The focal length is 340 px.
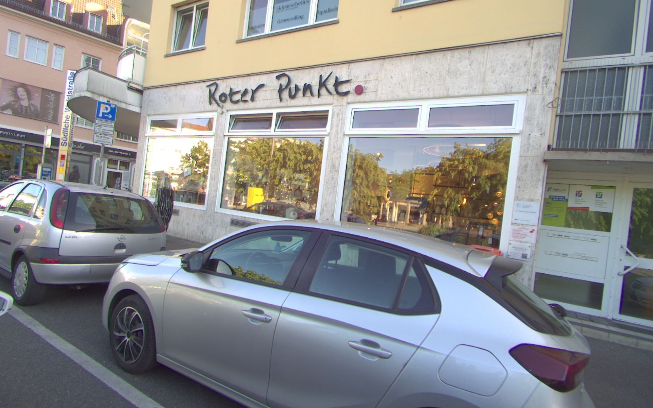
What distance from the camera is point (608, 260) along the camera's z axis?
17.8ft

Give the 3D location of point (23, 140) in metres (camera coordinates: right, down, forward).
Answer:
(-20.00, -4.60, 22.01)

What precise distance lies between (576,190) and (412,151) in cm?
649

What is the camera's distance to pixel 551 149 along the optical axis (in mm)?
5366

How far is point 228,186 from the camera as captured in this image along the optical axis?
9083 millimetres

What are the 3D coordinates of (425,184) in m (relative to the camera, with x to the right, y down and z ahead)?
(5.83, -1.64, 20.13)

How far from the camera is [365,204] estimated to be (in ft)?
77.1

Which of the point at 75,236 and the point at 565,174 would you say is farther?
the point at 565,174

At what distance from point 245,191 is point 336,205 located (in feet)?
92.5

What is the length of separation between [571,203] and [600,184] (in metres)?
0.49

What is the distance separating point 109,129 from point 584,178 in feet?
33.1

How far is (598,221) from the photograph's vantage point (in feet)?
20.9

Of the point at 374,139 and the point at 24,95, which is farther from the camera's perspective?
the point at 24,95

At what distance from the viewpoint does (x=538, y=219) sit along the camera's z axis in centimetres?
517

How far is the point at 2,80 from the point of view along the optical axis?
21.2 meters

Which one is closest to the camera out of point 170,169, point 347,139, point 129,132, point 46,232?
point 46,232

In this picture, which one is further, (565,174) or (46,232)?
(565,174)

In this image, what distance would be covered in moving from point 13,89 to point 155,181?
64.0 feet

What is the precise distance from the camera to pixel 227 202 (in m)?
9.10

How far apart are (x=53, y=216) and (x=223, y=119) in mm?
5643

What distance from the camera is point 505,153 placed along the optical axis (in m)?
11.8

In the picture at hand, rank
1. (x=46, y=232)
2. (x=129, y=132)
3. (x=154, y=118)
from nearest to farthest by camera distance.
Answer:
1. (x=46, y=232)
2. (x=154, y=118)
3. (x=129, y=132)

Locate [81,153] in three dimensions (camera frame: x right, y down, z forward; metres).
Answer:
(-17.67, -4.13, 24.04)
